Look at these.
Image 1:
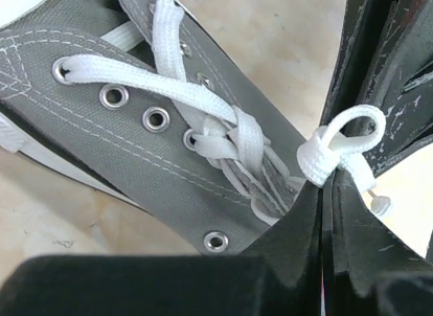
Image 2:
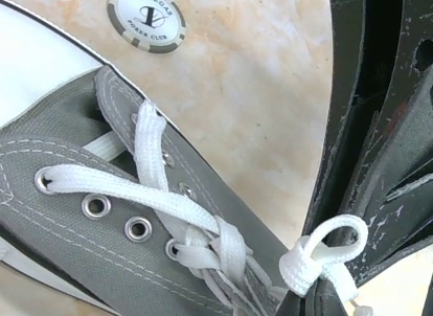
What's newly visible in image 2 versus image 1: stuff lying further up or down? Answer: Up
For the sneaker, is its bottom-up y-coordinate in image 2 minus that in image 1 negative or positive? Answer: Negative
